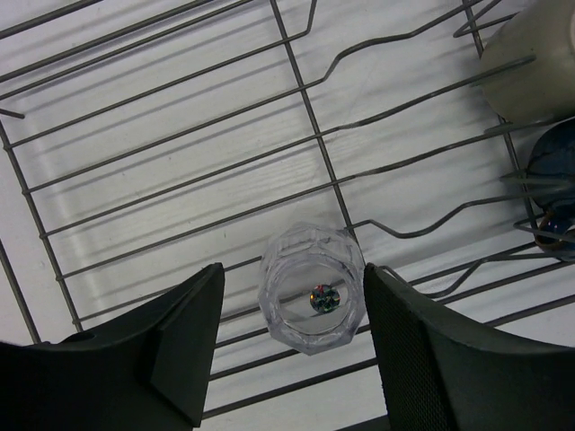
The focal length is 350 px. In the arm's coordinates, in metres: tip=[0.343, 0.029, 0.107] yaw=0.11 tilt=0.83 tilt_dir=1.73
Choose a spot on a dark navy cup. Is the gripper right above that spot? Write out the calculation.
Dark navy cup: at (552, 175)
Where the gripper would land: (292, 261)
Offset right in the image: about 0.142 m
Offset up in the image: about 0.042 m
Image right, in the arm's axes = (cos(yaw), sin(yaw)) = (cos(0.11), sin(0.11)) = (0.994, 0.110)
Image up, in the arm's axes = (-sin(yaw), cos(yaw)) = (-0.110, 0.994)
Move = offset right * image right + offset up * image up = 0.142 * (0.994, 0.110) + 0.042 * (-0.110, 0.994) = (0.137, 0.057) m
Goal = tip + move = (0.343, 0.029) + (0.137, 0.057) = (0.480, 0.086) m
Length of the move = sqrt(0.137^2 + 0.057^2) = 0.148 m
Lined up (within 0.02 m)? 0.148 >= 0.02, so no
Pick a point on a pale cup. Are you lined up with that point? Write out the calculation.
Pale cup: at (530, 50)
Where the gripper would land: (292, 261)
Offset right in the image: about 0.117 m
Offset up in the image: about 0.101 m
Image right, in the arm's axes = (cos(yaw), sin(yaw)) = (cos(0.11), sin(0.11)) = (0.994, 0.110)
Image up, in the arm's axes = (-sin(yaw), cos(yaw)) = (-0.110, 0.994)
Move = offset right * image right + offset up * image up = 0.117 * (0.994, 0.110) + 0.101 * (-0.110, 0.994) = (0.105, 0.113) m
Goal = tip + move = (0.343, 0.029) + (0.105, 0.113) = (0.448, 0.142) m
Length of the move = sqrt(0.105^2 + 0.113^2) = 0.154 m
Lined up (within 0.02 m)? 0.154 >= 0.02, so no
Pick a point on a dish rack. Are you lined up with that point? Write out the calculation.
Dish rack: at (308, 109)
Where the gripper would land: (292, 261)
Offset right in the image: about 0.006 m
Offset up in the image: about 0.088 m
Image right, in the arm's axes = (cos(yaw), sin(yaw)) = (cos(0.11), sin(0.11)) = (0.994, 0.110)
Image up, in the arm's axes = (-sin(yaw), cos(yaw)) = (-0.110, 0.994)
Move = offset right * image right + offset up * image up = 0.006 * (0.994, 0.110) + 0.088 * (-0.110, 0.994) = (-0.004, 0.088) m
Goal = tip + move = (0.343, 0.029) + (-0.004, 0.088) = (0.339, 0.117) m
Length of the move = sqrt((-0.004)^2 + 0.088^2) = 0.088 m
Lined up (within 0.02 m)? 0.088 >= 0.02, so no
